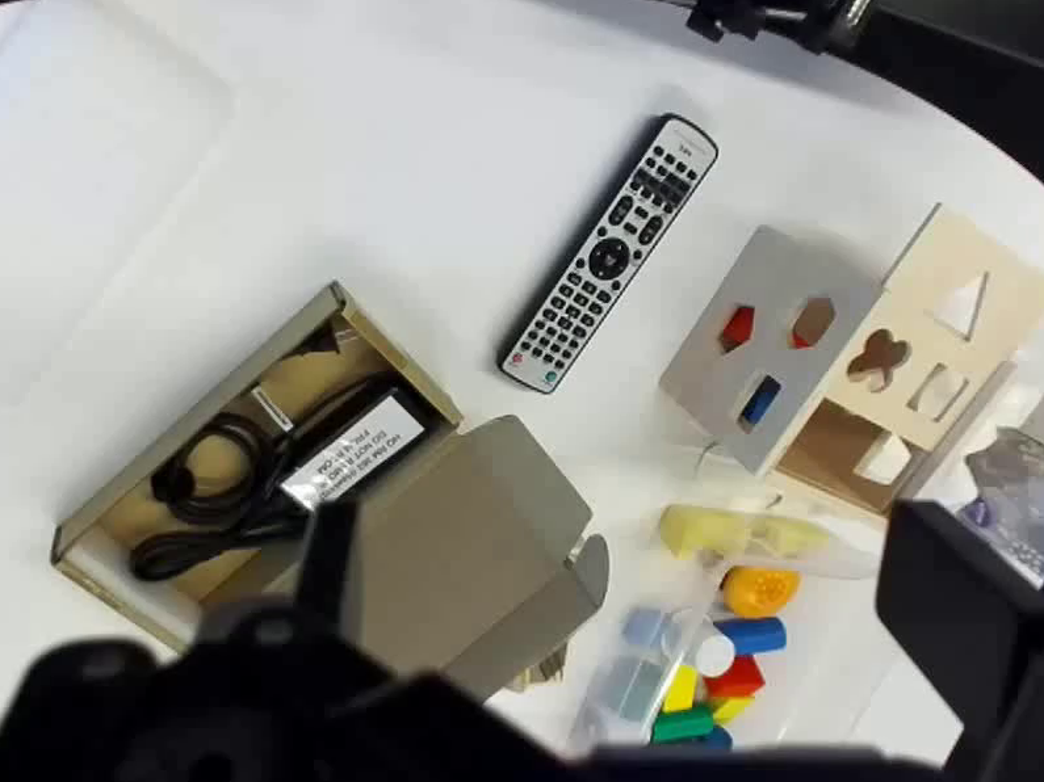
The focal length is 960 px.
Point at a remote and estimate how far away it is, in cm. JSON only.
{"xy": [666, 169], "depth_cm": 63.3}
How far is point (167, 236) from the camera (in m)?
0.600
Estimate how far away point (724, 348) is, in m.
0.689
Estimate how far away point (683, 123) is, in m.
0.623
